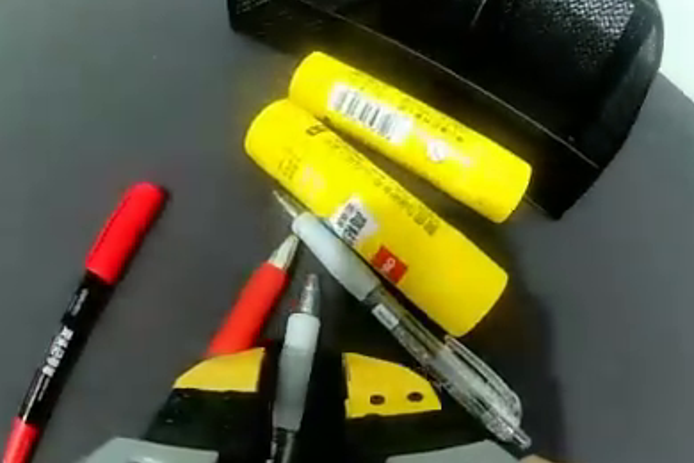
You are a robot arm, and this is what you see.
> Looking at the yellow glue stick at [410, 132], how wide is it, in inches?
Approx. 1.0 in
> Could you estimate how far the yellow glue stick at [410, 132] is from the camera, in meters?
Approx. 0.146 m
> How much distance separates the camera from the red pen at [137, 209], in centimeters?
Approx. 13.8 cm
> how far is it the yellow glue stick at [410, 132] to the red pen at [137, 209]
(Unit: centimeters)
Approx. 11.3 cm
